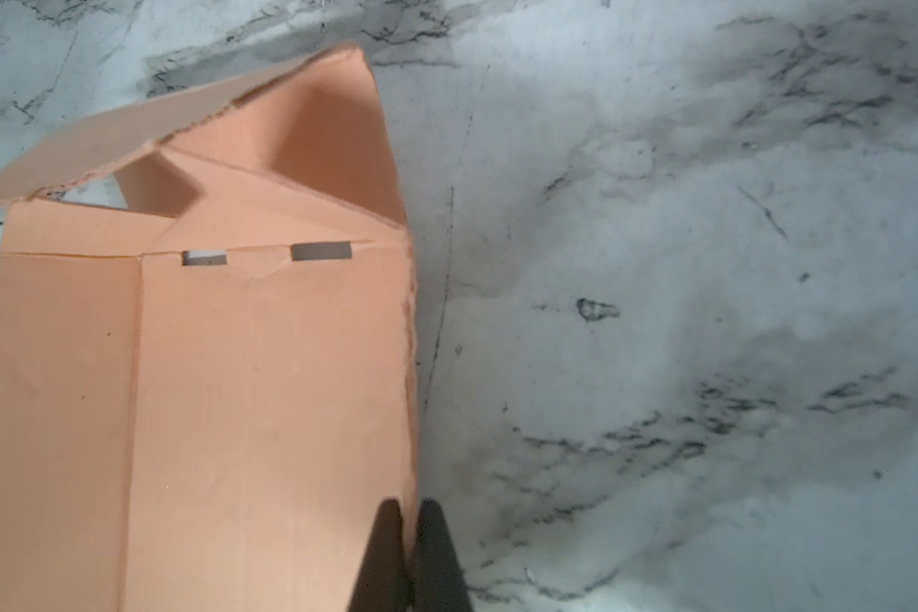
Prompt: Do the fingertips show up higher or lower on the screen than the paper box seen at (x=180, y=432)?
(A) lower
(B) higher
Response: A

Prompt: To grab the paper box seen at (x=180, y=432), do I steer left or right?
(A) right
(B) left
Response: B

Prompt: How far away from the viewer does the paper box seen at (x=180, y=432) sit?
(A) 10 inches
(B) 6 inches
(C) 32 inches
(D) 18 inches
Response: B

